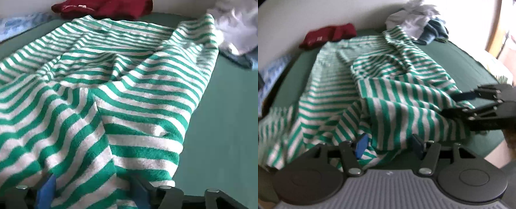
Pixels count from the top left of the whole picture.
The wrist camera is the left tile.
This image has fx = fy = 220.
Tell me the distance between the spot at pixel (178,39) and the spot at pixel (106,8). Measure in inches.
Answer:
9.6 inches
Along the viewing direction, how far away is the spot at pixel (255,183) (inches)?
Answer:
6.5 inches
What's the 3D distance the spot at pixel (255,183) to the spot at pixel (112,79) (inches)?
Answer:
7.6 inches
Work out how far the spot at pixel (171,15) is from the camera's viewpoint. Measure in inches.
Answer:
26.1 inches
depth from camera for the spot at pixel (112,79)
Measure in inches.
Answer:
10.2 inches
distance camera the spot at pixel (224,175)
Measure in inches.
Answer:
6.9 inches
